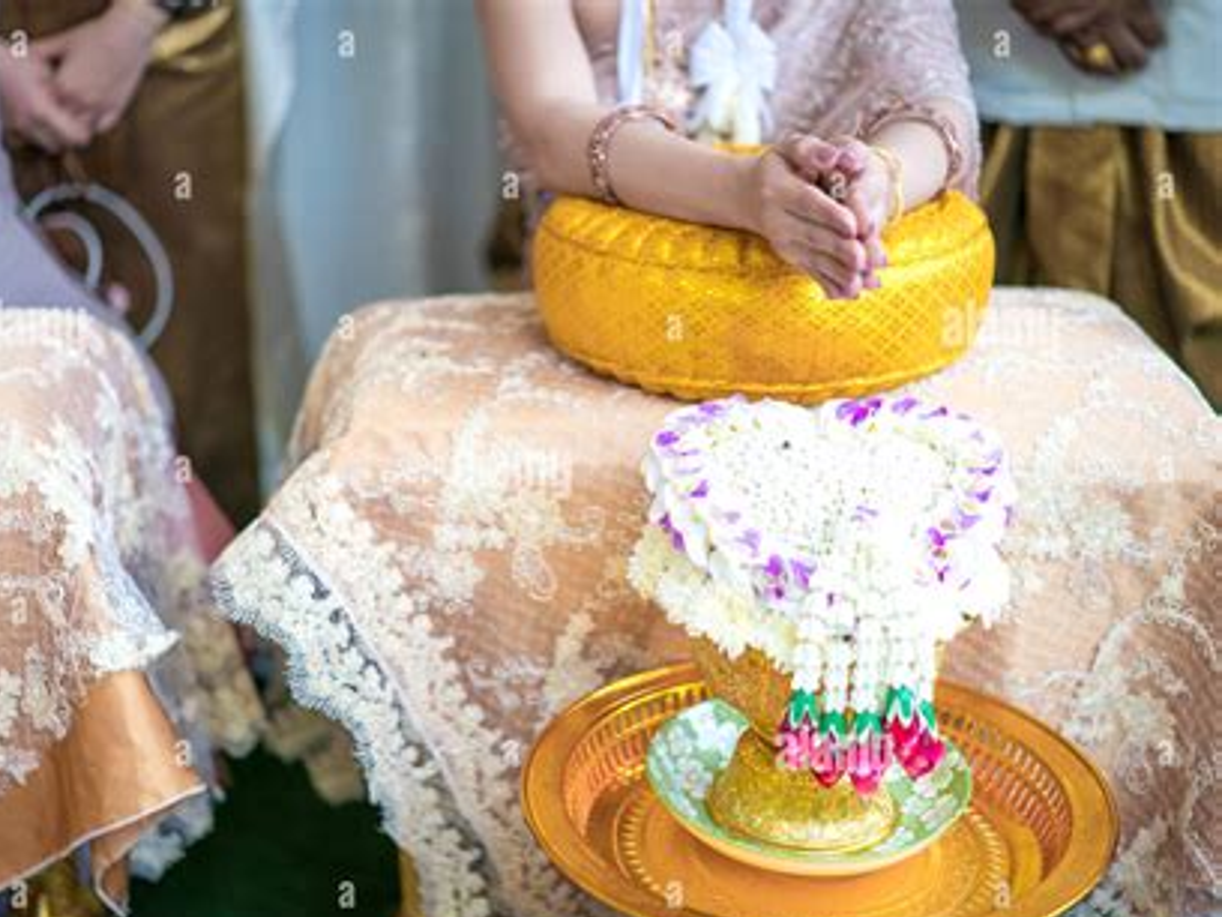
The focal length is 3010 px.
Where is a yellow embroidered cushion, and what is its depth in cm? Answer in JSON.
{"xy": [756, 307], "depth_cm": 198.6}
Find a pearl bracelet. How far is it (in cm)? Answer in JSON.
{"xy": [606, 145], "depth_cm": 210.0}
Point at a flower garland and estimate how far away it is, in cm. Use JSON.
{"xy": [831, 558], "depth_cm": 170.5}
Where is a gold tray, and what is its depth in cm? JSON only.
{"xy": [900, 903], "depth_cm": 180.6}
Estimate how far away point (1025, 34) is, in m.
2.543
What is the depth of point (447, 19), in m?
2.886
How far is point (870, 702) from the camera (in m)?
1.735
